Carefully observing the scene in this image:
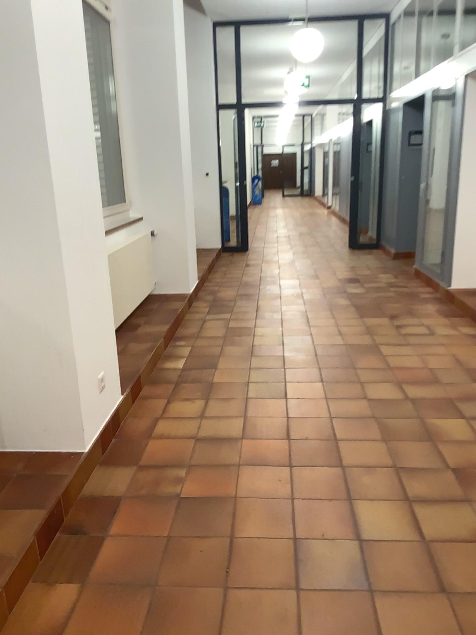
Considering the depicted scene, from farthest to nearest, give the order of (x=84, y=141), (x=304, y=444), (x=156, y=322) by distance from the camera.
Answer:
(x=156, y=322) → (x=304, y=444) → (x=84, y=141)

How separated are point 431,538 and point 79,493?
1.48m

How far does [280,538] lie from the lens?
2039mm

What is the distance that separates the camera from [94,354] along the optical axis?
2695mm

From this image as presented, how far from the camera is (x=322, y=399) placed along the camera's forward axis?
127 inches

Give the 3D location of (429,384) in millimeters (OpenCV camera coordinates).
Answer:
(1237, 477, 3385)

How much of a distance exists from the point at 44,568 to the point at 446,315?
158 inches

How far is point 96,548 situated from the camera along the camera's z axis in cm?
202

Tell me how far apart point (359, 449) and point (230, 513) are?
2.62 feet

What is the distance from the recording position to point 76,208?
2404mm

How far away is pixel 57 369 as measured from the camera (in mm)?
2418

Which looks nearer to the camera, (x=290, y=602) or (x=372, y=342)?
(x=290, y=602)

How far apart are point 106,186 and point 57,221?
2.82m

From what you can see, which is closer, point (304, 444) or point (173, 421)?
point (304, 444)

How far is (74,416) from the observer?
2482mm

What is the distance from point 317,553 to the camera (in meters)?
1.95

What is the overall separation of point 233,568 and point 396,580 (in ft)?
1.87

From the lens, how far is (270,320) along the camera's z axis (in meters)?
4.78

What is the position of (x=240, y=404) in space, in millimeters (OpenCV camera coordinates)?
(21, 572, 3201)

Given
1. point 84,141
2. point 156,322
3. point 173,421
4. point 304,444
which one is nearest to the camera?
point 84,141

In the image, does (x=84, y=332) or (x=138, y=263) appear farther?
(x=138, y=263)

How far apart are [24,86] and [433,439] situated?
8.23 ft

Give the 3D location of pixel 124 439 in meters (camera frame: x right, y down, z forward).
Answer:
(-0.61, 0.69, 2.81)
